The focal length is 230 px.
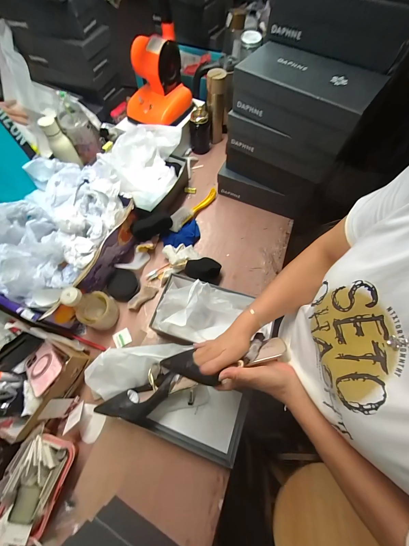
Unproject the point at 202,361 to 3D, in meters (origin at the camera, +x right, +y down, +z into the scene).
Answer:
(-0.004, 0.160, 0.413)

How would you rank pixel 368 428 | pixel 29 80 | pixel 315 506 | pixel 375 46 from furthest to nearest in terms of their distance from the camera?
pixel 29 80, pixel 315 506, pixel 375 46, pixel 368 428

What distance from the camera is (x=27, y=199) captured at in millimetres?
611

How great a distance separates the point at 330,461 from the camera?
29.8 centimetres

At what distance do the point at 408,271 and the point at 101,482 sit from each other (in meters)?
0.697

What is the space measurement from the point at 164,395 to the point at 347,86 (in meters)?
0.764

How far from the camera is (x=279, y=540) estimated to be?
0.533 m

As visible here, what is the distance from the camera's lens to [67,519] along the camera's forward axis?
481 mm

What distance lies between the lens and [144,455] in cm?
53.5

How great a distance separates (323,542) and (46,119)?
131.5cm

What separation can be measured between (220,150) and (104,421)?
3.221ft

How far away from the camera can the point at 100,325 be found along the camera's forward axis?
614mm

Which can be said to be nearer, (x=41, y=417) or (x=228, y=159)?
(x=41, y=417)

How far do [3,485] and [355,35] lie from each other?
1.132 meters

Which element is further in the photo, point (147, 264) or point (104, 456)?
point (147, 264)

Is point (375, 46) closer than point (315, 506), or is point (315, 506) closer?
point (375, 46)

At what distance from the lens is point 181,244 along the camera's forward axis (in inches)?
28.53

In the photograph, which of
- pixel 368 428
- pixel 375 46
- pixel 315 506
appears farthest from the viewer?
pixel 315 506

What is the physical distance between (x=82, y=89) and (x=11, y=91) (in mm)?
242

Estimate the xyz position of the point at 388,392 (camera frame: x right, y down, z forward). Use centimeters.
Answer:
(16.7, 10.8, 20.8)

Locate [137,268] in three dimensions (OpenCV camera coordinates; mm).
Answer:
(-204, -14, 693)

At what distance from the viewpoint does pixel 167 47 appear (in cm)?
70.6

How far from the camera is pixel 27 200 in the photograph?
1.992 feet
